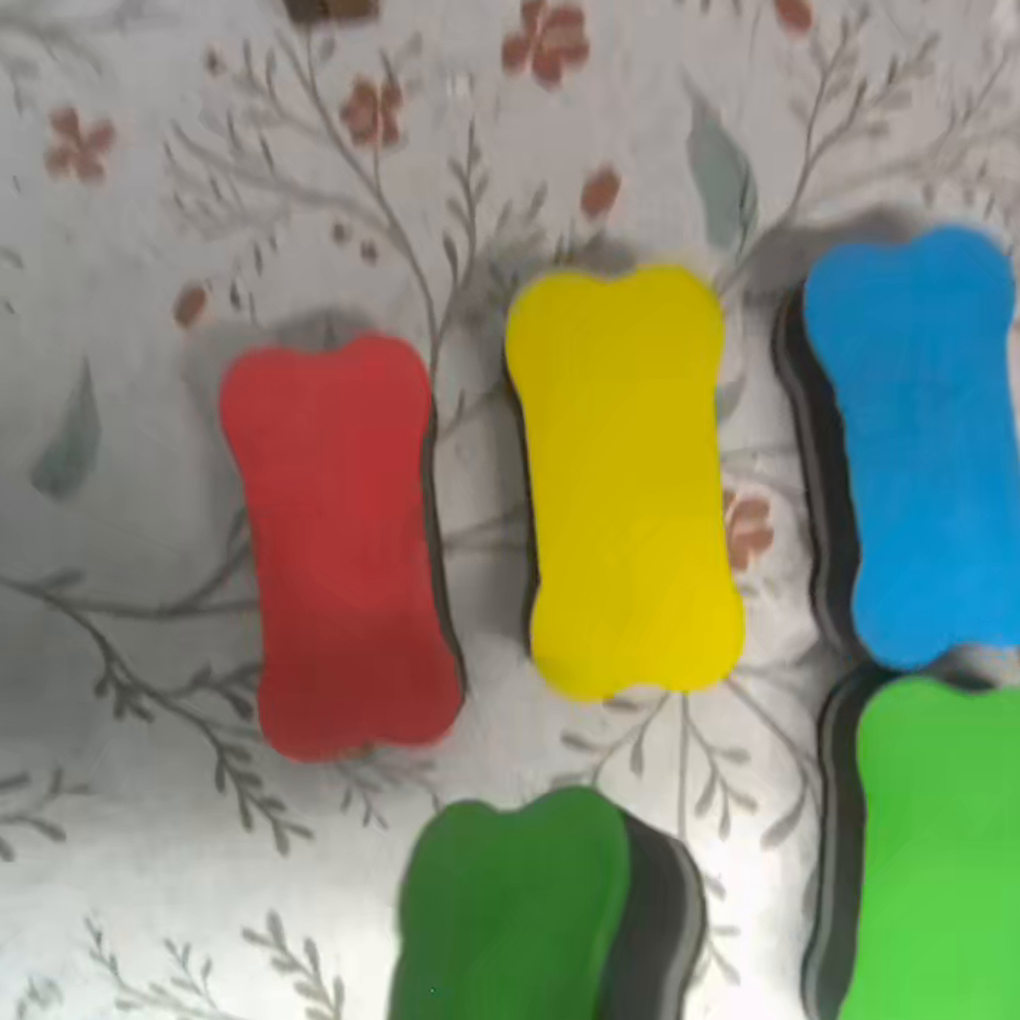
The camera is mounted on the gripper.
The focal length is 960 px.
Confirm or deny: the red eraser at pixel (323,415) is wider than 7 cm.
1: No
2: Yes
-> 1: No
